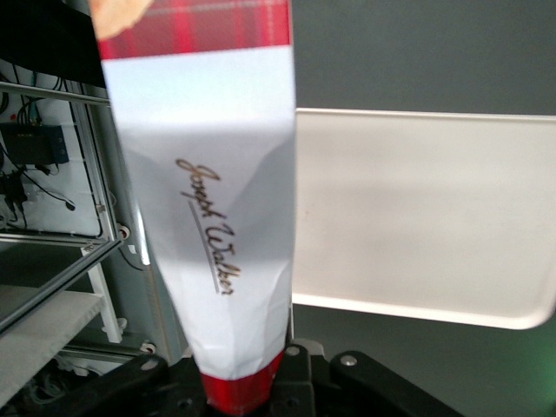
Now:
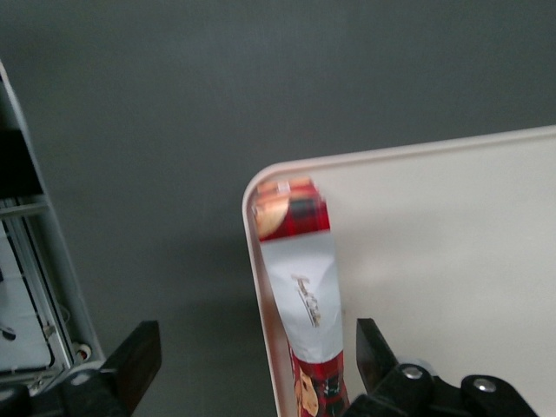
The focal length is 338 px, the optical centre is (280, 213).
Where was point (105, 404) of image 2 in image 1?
on the gripper
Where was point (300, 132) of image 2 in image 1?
hidden
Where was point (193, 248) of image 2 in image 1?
hidden
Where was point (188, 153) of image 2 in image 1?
hidden
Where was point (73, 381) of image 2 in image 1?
on the gripper
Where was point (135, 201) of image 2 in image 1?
hidden
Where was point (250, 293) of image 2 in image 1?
hidden
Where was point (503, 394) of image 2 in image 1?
on the gripper
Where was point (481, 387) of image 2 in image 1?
on the gripper
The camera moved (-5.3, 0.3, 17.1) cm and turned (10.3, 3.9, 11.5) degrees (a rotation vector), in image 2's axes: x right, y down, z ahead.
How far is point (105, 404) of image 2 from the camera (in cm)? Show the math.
In image 1: it moves with the camera, so can't triangulate
Estimated depth ≈ 8.6 cm
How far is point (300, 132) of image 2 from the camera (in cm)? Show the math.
In image 1: hidden, so can't triangulate
Estimated depth ≈ 24.8 cm
